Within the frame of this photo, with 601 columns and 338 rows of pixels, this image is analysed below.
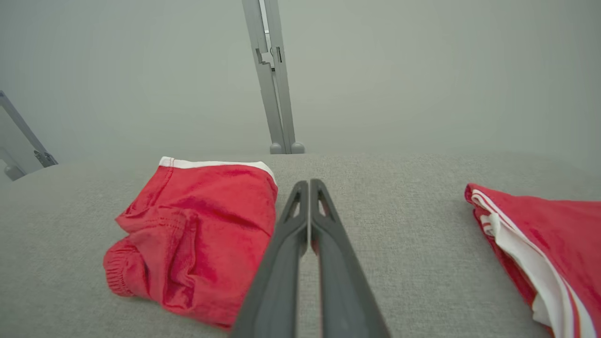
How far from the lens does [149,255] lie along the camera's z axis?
0.182 meters

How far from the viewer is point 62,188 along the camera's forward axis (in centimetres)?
38.3

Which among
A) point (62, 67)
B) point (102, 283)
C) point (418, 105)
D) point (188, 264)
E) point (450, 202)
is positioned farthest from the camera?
point (62, 67)

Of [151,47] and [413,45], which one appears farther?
[151,47]

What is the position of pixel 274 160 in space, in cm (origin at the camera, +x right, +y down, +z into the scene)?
(-4.2, -1.3, 38.7)

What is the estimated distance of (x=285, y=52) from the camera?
0.571 metres

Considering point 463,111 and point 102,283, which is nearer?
point 102,283

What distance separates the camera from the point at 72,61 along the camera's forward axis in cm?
67.0

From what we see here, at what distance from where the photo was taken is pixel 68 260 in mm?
244

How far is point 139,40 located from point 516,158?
868 mm

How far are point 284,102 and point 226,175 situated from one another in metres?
0.441

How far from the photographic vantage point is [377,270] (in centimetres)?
20.3

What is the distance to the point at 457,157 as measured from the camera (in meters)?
0.353

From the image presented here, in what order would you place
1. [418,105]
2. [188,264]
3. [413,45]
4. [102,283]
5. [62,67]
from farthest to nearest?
[62,67] > [418,105] > [413,45] > [102,283] > [188,264]

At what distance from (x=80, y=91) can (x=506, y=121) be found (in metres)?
1.262

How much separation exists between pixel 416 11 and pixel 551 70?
34.7 cm

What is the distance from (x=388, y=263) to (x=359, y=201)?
83 mm

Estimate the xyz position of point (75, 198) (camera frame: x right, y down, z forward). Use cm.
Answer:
(-34.8, 4.7, 34.5)

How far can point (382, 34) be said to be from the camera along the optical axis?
0.519m

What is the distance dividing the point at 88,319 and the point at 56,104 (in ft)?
3.158

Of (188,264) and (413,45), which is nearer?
(188,264)

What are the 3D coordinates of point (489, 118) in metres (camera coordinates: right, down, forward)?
(0.485, -0.129, 0.583)

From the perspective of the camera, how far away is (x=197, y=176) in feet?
0.828
